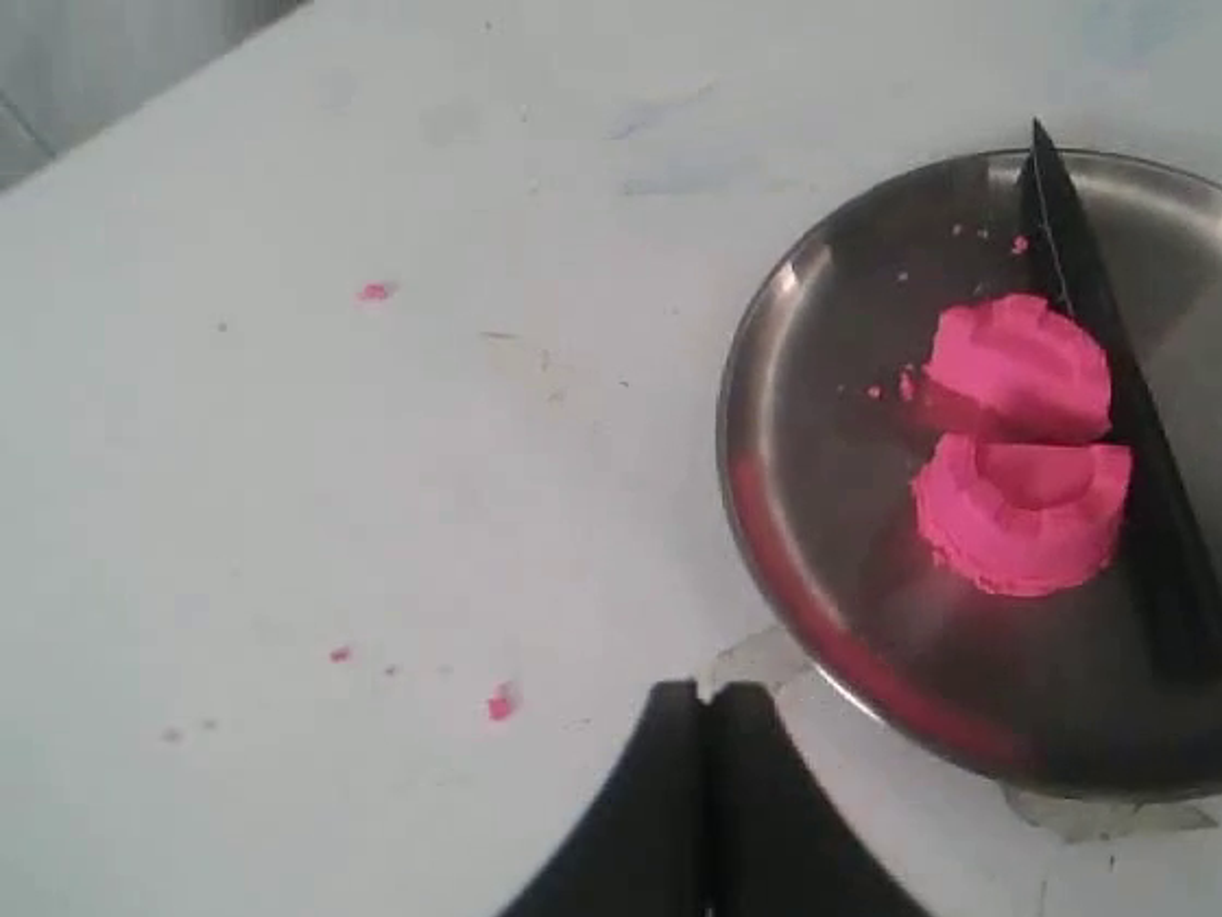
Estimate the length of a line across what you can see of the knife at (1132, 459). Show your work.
Real span ~ 22.2 cm
Edges: (1030, 152), (1206, 680)
Span in the image = sqrt((1206 - 1030)**2 + (680 - 152)**2) = 557 px
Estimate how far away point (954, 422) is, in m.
0.414
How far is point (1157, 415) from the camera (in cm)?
40.1
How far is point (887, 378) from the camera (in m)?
0.424
